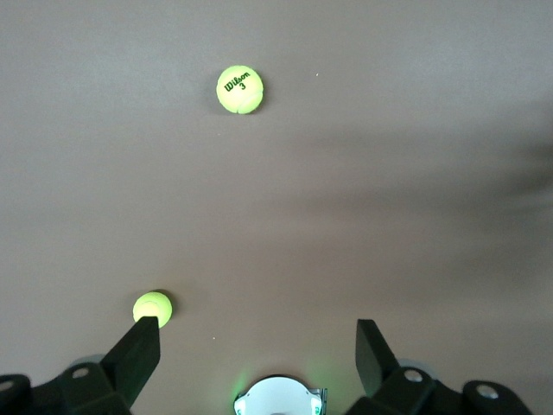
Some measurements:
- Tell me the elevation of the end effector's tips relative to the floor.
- 42.8 centimeters
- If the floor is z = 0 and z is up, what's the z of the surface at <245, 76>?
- 5.7 centimeters
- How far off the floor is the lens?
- 56.5 centimeters
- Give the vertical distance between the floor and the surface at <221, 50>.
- 0.0 centimeters
